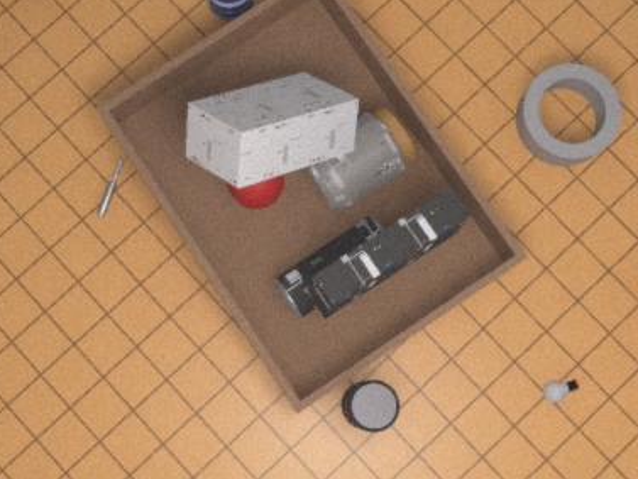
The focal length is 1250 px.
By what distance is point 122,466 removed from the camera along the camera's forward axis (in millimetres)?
1395

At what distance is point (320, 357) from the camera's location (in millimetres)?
1415

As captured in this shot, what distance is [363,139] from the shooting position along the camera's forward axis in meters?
1.370

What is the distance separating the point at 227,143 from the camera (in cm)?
125.6

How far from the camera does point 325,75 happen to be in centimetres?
145.7

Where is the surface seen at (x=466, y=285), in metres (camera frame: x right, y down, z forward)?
(0.167, 0.051, 1.432)

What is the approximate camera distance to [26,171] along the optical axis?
1.433 meters

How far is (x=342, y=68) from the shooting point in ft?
4.786

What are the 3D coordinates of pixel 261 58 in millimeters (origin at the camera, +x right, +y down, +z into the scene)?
(-67, -213, 1457)

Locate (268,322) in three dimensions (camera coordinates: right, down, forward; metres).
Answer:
(-0.058, 0.094, 1.418)

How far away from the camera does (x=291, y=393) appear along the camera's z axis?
133.8 centimetres

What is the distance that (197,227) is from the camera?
1429mm
